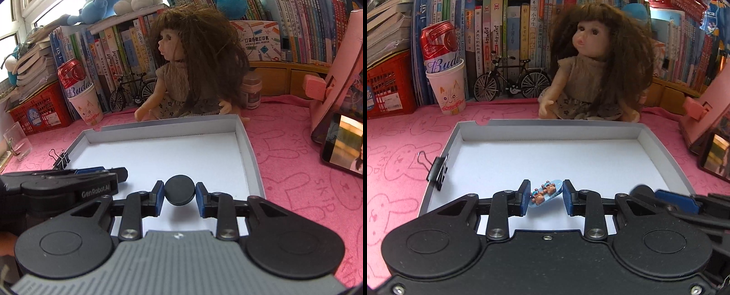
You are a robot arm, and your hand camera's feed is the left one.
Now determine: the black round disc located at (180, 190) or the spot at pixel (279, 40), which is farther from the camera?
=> the spot at pixel (279, 40)
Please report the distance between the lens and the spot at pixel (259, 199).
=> 8.3 centimeters
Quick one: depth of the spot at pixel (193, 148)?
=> 25.9 centimeters
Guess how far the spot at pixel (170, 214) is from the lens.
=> 17.9 centimeters
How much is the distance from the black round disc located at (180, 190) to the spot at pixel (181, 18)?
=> 24.0 centimeters
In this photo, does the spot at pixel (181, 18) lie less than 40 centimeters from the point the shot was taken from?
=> yes
